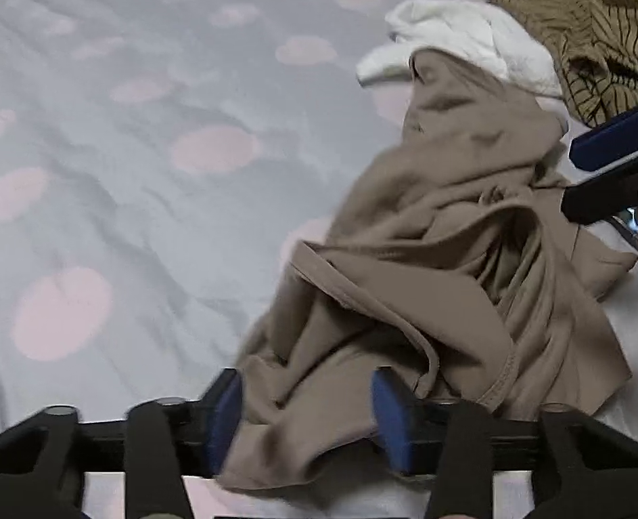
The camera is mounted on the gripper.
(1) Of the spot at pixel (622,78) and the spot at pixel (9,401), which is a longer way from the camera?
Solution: the spot at pixel (622,78)
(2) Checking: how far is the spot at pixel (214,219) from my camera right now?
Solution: 34.5 centimetres
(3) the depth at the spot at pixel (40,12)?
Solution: 69.4 centimetres
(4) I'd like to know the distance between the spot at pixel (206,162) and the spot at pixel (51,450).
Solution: 33.6 centimetres
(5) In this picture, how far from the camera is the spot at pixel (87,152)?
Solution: 40.5 centimetres
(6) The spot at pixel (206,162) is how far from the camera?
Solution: 38.8 centimetres
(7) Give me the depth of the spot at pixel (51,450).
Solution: 7.4 centimetres
